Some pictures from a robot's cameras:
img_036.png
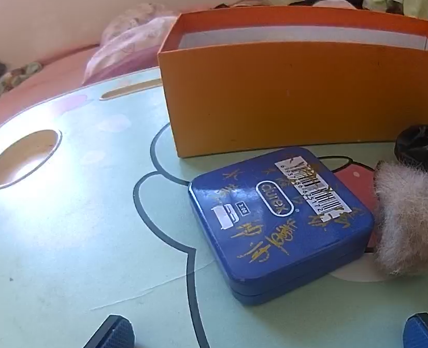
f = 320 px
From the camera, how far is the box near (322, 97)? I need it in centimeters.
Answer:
15.4 cm
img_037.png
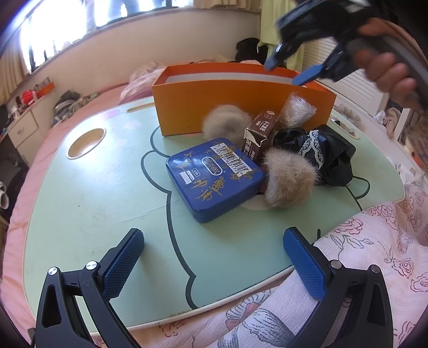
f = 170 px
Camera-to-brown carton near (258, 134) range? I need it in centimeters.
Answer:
11.6 cm
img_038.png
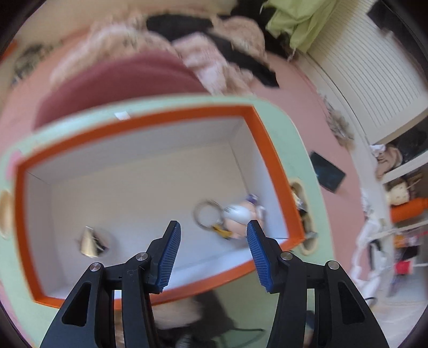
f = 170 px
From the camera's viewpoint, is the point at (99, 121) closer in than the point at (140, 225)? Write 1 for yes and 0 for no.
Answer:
0
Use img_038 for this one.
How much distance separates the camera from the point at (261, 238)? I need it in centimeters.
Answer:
8.2 cm
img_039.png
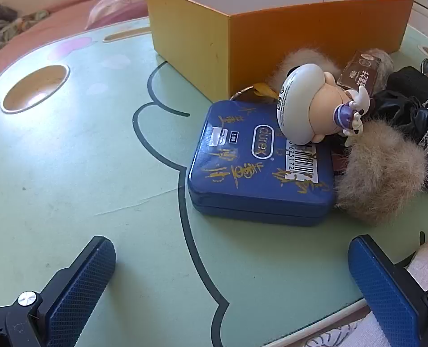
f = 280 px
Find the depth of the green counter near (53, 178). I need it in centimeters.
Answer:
13.6 cm
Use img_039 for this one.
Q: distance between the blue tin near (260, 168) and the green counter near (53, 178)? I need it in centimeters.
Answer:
11.2 cm
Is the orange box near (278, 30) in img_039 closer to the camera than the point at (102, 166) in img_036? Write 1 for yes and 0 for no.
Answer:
1
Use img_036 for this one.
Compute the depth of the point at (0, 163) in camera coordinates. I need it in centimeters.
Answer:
22.3 cm
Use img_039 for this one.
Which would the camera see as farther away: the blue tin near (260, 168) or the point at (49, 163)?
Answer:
the point at (49, 163)
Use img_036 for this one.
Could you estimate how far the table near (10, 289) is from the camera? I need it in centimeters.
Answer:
12.5 cm
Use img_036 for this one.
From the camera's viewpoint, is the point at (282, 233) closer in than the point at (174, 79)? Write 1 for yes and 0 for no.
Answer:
1
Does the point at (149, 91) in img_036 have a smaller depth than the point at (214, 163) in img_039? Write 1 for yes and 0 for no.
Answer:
0
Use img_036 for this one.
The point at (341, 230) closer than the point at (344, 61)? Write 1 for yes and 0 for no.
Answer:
1
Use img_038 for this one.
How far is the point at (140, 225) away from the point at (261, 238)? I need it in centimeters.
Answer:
11.1 cm
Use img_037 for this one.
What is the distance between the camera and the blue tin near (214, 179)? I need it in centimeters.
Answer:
11.2 cm
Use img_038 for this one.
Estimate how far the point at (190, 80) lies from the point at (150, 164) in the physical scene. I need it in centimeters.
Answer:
15.4 cm
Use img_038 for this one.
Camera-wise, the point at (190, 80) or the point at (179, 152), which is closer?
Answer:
the point at (179, 152)
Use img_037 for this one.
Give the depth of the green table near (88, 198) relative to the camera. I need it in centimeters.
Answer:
12.4 cm
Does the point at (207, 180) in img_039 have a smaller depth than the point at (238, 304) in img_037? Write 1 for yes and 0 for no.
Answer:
0
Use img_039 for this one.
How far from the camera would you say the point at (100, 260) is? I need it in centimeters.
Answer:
7.9 cm
